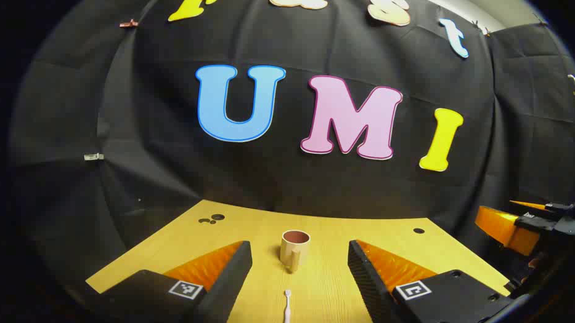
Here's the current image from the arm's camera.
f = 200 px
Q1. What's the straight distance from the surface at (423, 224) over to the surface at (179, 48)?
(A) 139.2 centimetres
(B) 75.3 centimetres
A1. (A) 139.2 centimetres

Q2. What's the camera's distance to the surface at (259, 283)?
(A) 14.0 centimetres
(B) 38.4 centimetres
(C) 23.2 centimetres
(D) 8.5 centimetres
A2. (B) 38.4 centimetres

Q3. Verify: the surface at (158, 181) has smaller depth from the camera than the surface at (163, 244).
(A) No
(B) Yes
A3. (A) No

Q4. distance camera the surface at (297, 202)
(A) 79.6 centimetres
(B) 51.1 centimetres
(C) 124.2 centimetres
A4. (A) 79.6 centimetres

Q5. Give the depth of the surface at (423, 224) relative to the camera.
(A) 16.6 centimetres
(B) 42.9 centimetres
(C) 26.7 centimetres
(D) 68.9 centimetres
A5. (D) 68.9 centimetres

